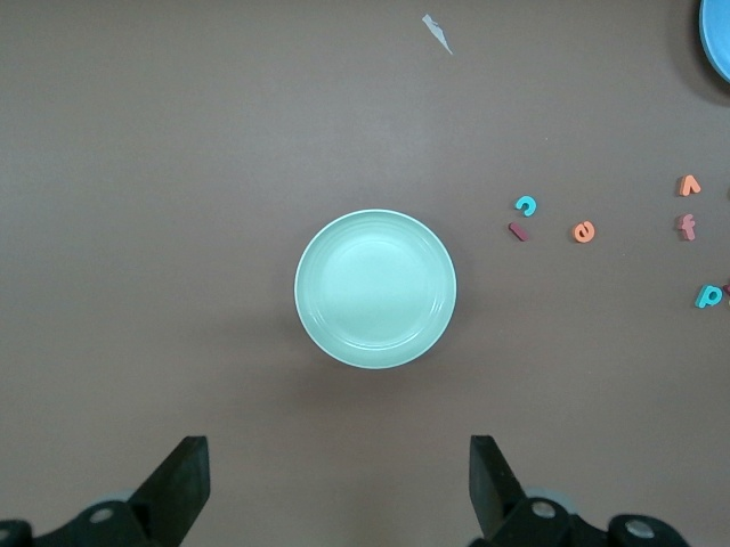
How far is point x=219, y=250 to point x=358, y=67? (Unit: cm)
28.0 cm
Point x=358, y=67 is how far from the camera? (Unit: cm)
52.7 cm
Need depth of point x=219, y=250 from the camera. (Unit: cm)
55.3 cm
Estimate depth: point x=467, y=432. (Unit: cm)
59.4 cm
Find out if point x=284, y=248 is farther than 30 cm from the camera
Yes
